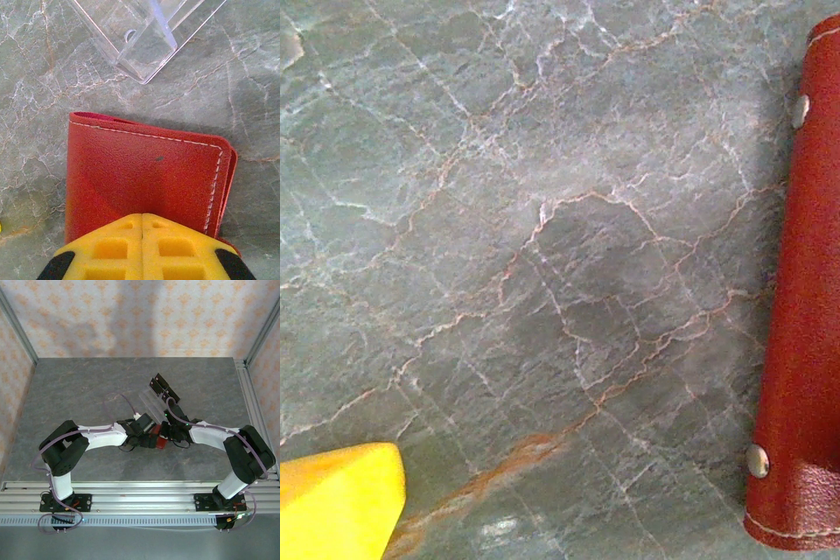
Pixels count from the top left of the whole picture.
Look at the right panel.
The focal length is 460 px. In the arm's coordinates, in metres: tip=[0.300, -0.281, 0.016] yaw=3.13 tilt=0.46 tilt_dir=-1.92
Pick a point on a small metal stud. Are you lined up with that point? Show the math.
Small metal stud: pixel (756, 461)
Going straight down, the gripper lands at: (621, 440)
Offset right in the image ≈ 0.027 m
Offset up in the image ≈ -0.004 m
Image right, in the arm's axes = (cos(yaw), sin(yaw)) = (cos(3.13), sin(3.13)) = (-1.000, 0.012)
Image up, in the arm's axes = (-sin(yaw), cos(yaw)) = (-0.012, -1.000)
Move = offset right × image right + offset up × image up = 0.027 × (-1.000, 0.012) + (-0.004) × (-0.012, -1.000) = (-0.027, 0.004) m
Target = tip + move = (0.300, -0.281) + (-0.027, 0.004) = (0.273, -0.277) m
Distance to move = √((-0.027)² + 0.004²) = 0.027 m
Lined up (within 0.02 m)? 0.027 ≥ 0.02, so no
